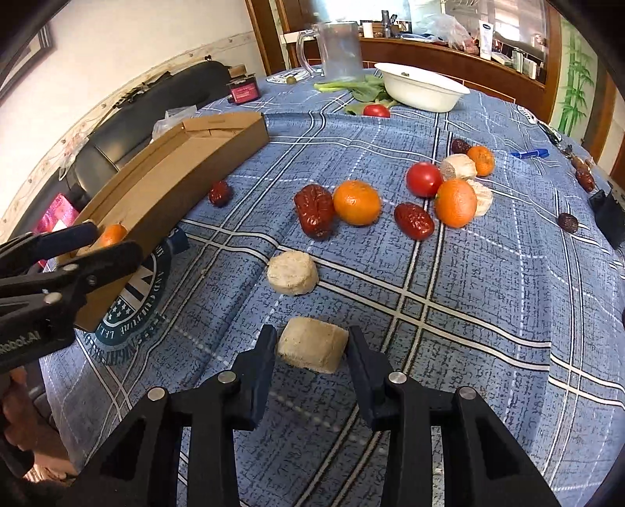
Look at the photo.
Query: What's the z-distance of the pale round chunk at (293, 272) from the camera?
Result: Estimated at 13.7 centimeters.
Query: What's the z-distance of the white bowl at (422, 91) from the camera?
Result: Estimated at 23.3 centimeters.
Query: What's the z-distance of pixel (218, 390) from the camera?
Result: Estimated at 6.8 centimeters.
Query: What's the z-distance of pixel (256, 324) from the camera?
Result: Estimated at 14.1 centimeters.
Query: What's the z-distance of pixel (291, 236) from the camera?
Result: Estimated at 17.4 centimeters.
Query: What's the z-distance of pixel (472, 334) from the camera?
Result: Estimated at 11.2 centimeters.
